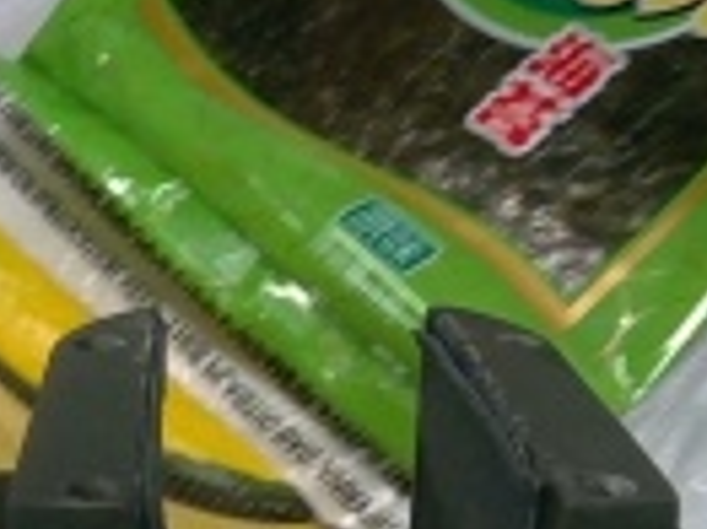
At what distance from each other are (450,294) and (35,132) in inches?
2.83

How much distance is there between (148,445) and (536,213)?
80 mm

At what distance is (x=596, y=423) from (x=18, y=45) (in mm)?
145

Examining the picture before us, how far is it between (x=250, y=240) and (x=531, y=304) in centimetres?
3.9

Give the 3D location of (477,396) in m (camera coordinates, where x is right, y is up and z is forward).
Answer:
(0.009, -0.010, 0.089)

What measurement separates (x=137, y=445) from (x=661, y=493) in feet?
0.12

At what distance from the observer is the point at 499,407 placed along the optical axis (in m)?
0.09

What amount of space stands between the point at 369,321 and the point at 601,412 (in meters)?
0.06

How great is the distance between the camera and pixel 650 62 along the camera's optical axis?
0.16 meters

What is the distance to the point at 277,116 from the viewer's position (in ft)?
0.55

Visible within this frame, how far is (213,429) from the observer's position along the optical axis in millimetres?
158

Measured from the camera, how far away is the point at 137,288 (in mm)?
177

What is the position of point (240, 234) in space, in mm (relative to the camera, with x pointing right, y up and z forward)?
(-16, 4, 160)

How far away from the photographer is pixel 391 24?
17.2cm

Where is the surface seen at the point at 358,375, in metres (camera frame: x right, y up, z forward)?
(0.000, -0.014, 0.151)

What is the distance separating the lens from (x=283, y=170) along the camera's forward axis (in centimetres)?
15.9

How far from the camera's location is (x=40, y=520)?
0.07 m

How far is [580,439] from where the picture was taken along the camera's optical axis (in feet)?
0.27
